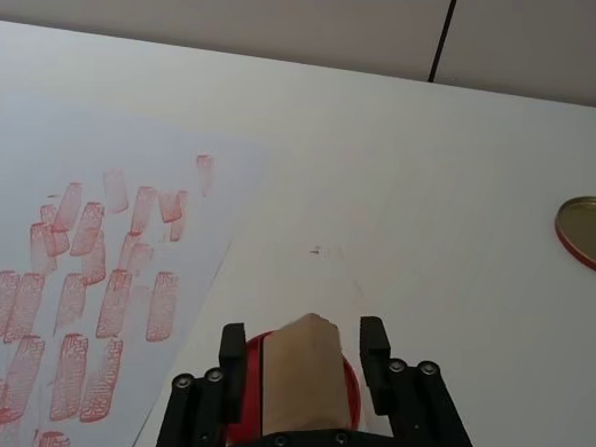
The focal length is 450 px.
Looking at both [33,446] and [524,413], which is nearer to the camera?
[33,446]

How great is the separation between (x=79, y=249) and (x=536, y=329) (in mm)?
259

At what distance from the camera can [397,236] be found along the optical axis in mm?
279

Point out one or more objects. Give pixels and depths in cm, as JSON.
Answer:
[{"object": "paper", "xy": [156, 153], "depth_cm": 31.2}, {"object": "stamp", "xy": [303, 371], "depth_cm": 15.8}]

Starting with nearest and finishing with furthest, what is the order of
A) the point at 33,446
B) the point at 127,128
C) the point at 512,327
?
1. the point at 33,446
2. the point at 512,327
3. the point at 127,128

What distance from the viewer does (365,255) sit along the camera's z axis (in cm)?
26.9

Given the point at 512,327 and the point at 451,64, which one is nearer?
the point at 512,327

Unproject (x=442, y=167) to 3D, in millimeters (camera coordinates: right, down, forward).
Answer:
(101, -39, 317)

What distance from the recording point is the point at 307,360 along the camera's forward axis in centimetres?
16.1

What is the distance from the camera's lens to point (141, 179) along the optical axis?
29.6cm

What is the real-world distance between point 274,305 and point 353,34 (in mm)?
253

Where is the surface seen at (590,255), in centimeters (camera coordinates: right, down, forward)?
(17.7, 1.9, 27.4)

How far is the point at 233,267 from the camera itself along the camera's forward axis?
0.26 meters

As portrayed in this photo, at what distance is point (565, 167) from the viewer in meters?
0.32

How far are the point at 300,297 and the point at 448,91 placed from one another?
0.23 m

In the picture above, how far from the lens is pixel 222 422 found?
0.426ft

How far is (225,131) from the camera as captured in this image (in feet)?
1.08

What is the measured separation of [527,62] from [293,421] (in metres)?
0.35
